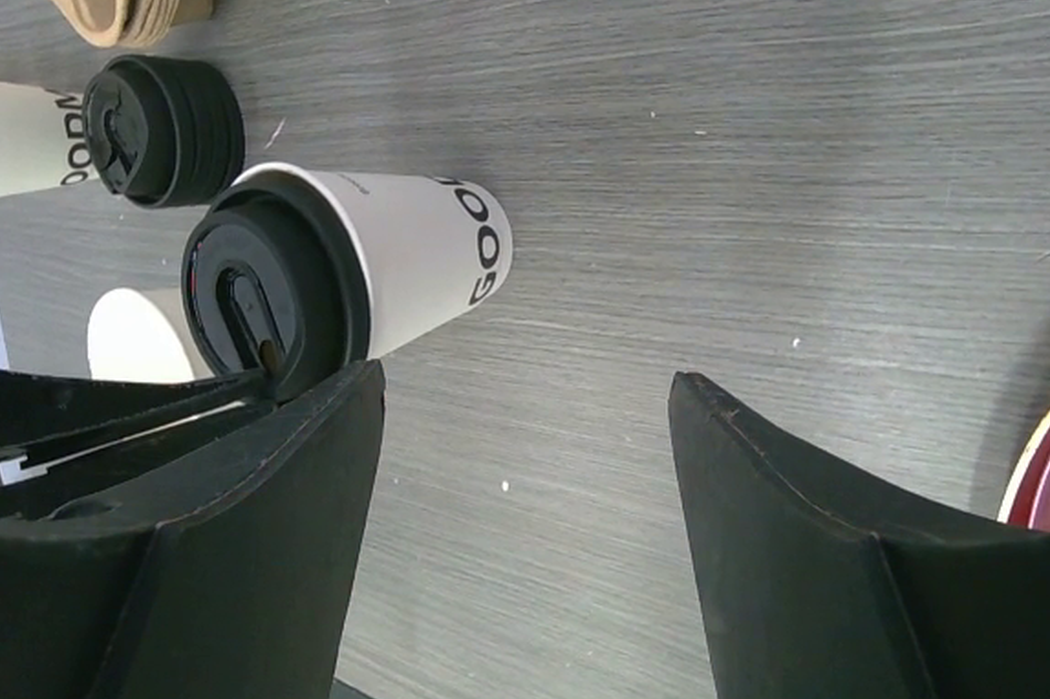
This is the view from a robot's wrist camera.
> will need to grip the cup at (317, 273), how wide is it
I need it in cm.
7.2 cm.
